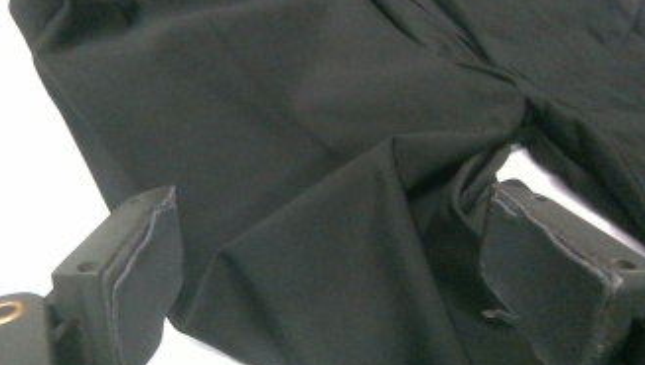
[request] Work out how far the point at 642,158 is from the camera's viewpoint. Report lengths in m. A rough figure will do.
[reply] 0.23
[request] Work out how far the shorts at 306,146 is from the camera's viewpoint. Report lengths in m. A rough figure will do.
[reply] 0.17
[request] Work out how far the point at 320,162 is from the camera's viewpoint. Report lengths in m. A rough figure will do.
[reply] 0.17
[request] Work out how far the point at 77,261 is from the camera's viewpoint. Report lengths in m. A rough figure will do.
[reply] 0.06
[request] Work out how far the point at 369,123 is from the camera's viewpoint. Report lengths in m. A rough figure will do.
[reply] 0.19
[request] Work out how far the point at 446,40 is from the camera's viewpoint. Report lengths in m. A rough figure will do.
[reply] 0.23
